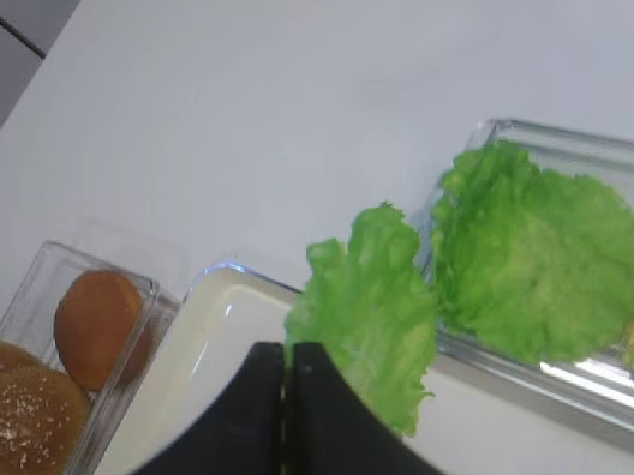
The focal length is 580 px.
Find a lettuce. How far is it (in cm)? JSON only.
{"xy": [542, 251], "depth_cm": 33.3}
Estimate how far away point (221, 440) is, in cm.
7.9
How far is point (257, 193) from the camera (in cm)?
48.4
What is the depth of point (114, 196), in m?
0.556
